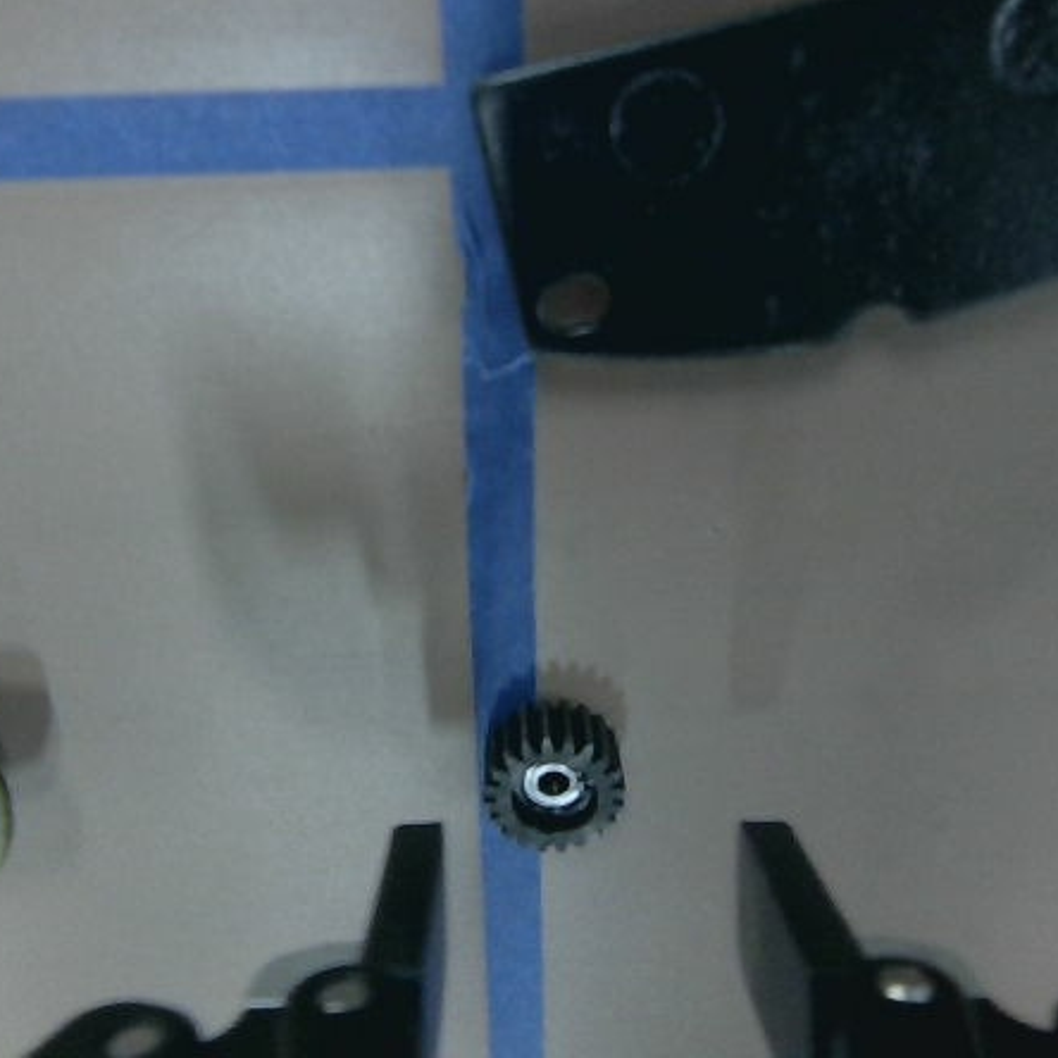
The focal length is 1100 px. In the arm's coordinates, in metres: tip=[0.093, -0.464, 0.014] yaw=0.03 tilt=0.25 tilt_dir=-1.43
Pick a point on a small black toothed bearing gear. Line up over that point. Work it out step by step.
Small black toothed bearing gear: at (554, 789)
Spot straight below the gripper: (582, 833)
Offset right in the image: about -0.004 m
Offset up in the image: about 0.007 m
Image right, in the arm's axes = (cos(yaw), sin(yaw)) = (cos(0.03), sin(0.03)) = (1.000, 0.030)
Image up, in the arm's axes = (-sin(yaw), cos(yaw)) = (-0.030, 1.000)
Move = offset right * image right + offset up * image up = -0.004 * (1.000, 0.030) + 0.007 * (-0.030, 1.000) = (-0.004, 0.007) m
Goal = tip + move = (0.093, -0.464) + (-0.004, 0.007) = (0.089, -0.457) m
Length of the move = sqrt((-0.004)^2 + 0.007^2) = 0.008 m
Lined up before the move (within 0.02 m)? 0.008 < 0.02, so yes
